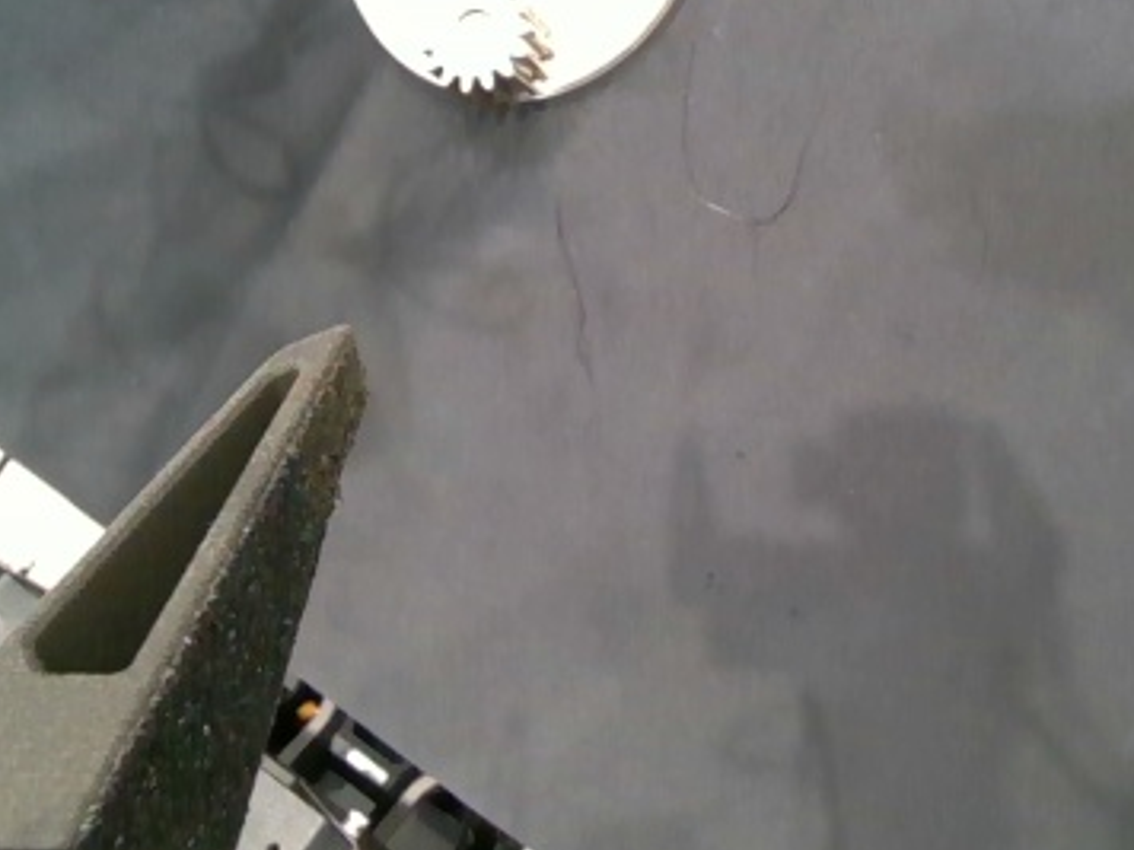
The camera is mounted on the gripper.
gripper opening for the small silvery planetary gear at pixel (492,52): 3.6 cm
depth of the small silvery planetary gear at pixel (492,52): 35.8 cm
